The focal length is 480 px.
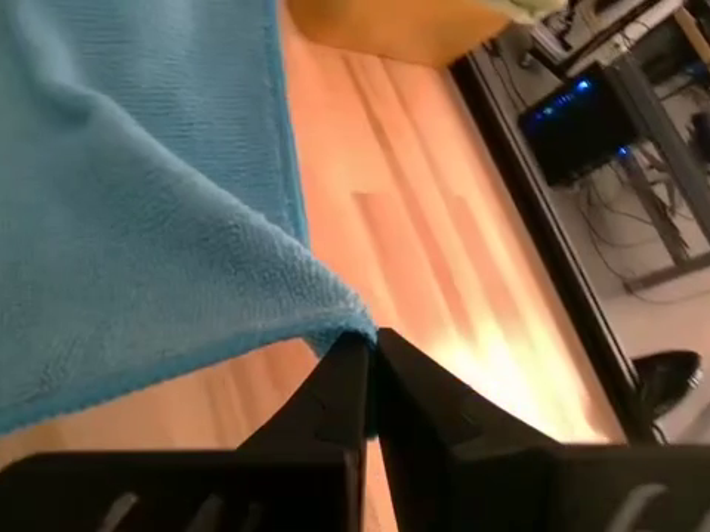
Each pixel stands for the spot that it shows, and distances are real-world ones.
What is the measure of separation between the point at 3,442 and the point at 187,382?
0.196 ft

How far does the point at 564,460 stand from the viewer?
0.036m

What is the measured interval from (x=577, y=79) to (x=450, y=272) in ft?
9.604

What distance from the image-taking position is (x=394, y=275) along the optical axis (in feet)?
0.916

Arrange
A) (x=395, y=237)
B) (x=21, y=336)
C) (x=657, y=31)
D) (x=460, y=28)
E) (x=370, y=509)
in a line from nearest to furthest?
(x=21, y=336) → (x=370, y=509) → (x=395, y=237) → (x=460, y=28) → (x=657, y=31)

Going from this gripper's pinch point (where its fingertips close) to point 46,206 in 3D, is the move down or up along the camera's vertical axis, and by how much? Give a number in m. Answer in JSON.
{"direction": "up", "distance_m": 0.036}

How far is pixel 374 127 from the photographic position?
33.0cm

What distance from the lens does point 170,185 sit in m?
0.132

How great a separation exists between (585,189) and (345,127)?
10.141ft

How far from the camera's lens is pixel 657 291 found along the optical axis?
3.051m

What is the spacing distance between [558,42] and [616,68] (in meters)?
0.762

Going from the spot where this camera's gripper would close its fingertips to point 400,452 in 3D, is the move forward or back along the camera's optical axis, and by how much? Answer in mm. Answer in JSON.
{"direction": "back", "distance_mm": 30}

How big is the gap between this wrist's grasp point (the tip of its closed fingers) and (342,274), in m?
0.145

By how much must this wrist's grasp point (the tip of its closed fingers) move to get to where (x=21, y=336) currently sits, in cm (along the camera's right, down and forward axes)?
(-8.8, -0.1, 0.5)

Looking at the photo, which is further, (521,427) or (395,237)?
(395,237)

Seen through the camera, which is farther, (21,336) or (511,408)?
(511,408)

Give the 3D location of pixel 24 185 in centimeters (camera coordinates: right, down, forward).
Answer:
(-9.5, -2.3, 13.1)

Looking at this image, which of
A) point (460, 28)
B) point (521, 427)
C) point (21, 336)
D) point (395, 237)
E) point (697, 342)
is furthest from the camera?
point (697, 342)

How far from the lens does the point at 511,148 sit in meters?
0.436

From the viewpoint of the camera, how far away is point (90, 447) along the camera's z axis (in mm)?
150

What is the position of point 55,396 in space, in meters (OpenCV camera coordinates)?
(-0.071, 0.031, 0.109)

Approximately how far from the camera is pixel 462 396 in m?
0.073

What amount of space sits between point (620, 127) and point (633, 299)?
3.134 ft

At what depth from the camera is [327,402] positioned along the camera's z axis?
70 millimetres

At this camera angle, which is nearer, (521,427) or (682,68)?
(521,427)

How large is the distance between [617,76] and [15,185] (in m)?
3.063

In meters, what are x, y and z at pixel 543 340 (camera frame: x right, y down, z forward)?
(0.135, 0.054, 0.353)
